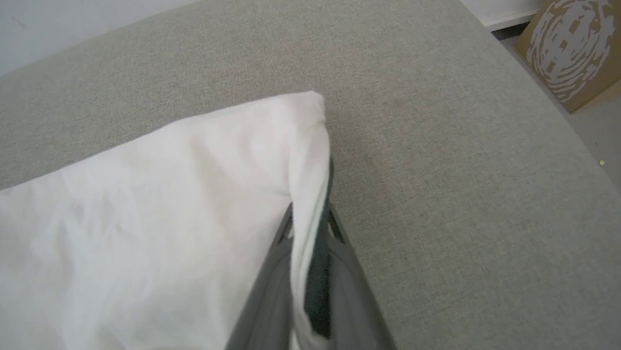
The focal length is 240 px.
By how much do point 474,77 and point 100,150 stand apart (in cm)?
30.9

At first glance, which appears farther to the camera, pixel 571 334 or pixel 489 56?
pixel 489 56

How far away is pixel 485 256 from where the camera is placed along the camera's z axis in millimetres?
139

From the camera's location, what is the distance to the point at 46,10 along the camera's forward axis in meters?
0.33

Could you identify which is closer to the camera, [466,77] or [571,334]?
[571,334]

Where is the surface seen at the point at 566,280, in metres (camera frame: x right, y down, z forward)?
(0.144, 0.059, 0.128)

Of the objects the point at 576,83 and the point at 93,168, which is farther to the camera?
the point at 576,83

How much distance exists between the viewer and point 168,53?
23.5cm

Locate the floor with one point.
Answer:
(604, 131)

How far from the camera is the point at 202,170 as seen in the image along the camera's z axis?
152mm

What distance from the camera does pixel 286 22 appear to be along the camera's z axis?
241 mm

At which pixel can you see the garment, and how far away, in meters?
(145, 220), 0.151 meters

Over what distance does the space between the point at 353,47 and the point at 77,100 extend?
261 millimetres

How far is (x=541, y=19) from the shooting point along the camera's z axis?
1.742 ft

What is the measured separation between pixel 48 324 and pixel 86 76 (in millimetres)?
224

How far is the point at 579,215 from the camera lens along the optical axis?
0.14m

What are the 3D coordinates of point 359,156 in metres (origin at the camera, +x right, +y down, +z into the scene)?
(0.034, -0.013, 0.171)

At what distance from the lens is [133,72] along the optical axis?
0.23 metres

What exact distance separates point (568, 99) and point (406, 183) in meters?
0.68
